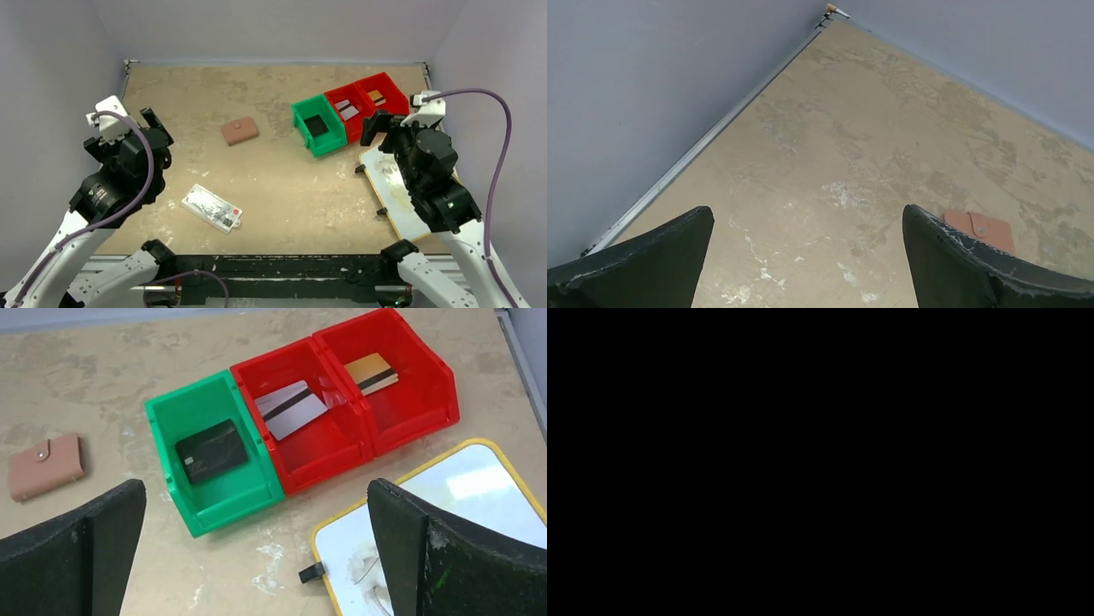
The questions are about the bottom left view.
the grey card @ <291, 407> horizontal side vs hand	Right
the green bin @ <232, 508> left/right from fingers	Left: 0.030 m
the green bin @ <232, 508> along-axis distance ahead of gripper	0.141 m
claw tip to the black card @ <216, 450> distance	0.378 m
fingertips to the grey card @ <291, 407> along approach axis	0.299 m
